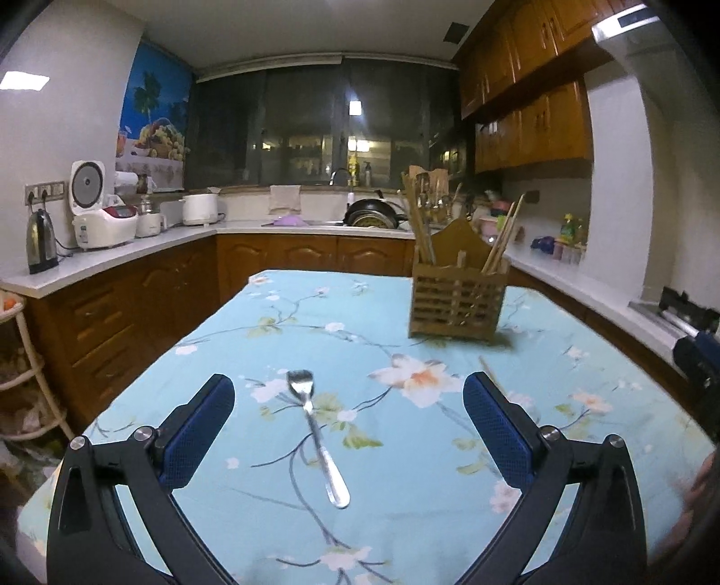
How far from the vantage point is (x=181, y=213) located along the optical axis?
1.677m

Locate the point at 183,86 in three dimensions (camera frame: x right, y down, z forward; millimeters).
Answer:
(-1362, -1750, 1516)

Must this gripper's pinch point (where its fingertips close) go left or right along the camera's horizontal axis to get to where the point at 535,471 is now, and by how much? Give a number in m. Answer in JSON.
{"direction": "right", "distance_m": 0.052}

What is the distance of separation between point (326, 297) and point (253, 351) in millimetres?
240

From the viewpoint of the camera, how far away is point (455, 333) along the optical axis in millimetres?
398

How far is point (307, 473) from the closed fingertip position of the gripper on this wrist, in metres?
0.117

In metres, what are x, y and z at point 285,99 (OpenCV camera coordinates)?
(-0.490, -1.573, 1.780)

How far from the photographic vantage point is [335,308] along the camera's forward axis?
1.669 ft

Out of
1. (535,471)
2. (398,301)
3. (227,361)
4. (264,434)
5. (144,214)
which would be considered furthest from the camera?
(144,214)

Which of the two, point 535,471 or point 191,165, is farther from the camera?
point 191,165

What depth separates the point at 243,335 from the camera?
389 mm

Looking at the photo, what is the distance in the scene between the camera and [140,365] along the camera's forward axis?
2.753 ft

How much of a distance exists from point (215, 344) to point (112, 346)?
719mm

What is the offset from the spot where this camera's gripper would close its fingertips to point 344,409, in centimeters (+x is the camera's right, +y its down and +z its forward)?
(-0.2, 7.7, 12.7)

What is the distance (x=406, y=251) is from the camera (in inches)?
55.39

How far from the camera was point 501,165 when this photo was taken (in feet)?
4.508

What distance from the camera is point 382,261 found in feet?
4.697

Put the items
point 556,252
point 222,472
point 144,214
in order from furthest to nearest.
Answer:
point 144,214 → point 556,252 → point 222,472

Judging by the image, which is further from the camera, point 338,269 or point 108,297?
point 338,269

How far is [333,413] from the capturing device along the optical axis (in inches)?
9.90

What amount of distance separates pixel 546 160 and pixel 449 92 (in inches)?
49.60

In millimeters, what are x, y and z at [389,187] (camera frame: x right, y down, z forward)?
(313, -798, 1922)

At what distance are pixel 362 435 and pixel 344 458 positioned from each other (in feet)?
0.104

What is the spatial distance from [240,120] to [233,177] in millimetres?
507

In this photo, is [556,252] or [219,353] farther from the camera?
[556,252]

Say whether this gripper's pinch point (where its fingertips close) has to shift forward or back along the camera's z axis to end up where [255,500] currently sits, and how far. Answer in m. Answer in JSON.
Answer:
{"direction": "forward", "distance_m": 0.019}

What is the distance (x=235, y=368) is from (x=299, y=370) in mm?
79
